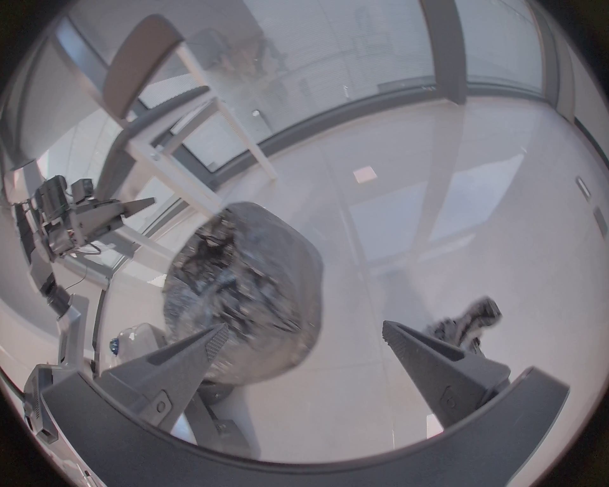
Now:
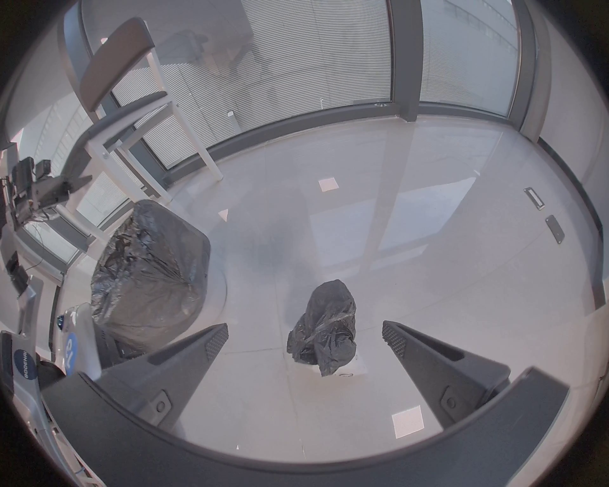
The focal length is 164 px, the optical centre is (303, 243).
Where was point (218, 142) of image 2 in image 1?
[264, 139]
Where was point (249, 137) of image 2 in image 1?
[297, 131]
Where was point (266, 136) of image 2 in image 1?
[316, 128]
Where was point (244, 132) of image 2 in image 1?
[290, 126]
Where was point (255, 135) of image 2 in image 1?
[304, 128]
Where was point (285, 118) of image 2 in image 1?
[332, 108]
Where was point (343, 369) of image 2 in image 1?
hidden
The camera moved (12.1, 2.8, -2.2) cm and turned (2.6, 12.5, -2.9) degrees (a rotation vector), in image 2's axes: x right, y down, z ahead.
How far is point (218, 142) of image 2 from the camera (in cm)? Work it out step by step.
In image 1: (264, 139)
Lens distortion: too large to triangulate
Depth ≈ 74.9 cm
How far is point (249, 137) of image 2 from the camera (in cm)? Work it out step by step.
In image 1: (297, 131)
Lens distortion: too large to triangulate
Depth ≈ 71.6 cm
